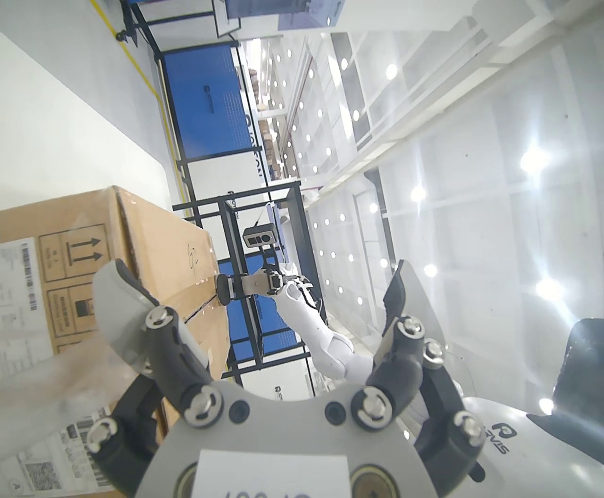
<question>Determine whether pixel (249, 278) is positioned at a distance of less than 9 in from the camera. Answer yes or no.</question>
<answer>No</answer>
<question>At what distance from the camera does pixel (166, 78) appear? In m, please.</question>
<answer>About 2.942 m.</answer>
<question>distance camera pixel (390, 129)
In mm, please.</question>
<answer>It's 3970 mm away.</answer>
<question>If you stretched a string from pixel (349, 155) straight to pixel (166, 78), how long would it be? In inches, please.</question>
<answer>It's about 137.1 in.</answer>
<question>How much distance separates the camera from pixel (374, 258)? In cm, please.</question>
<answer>That's 526.9 cm.</answer>
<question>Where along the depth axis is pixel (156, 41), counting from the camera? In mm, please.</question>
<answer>It's roughly 2730 mm from the lens.</answer>
